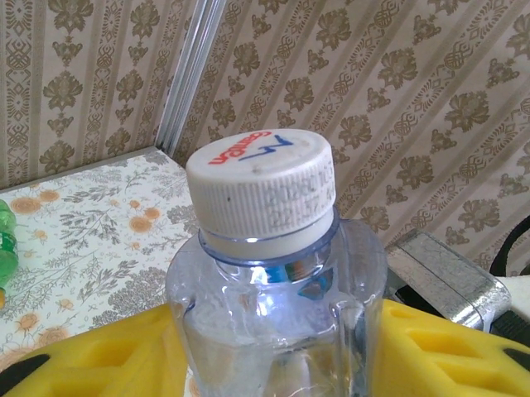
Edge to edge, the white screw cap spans 3.3 cm.
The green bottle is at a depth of 44.4 cm.
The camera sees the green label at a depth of 41.4 cm.
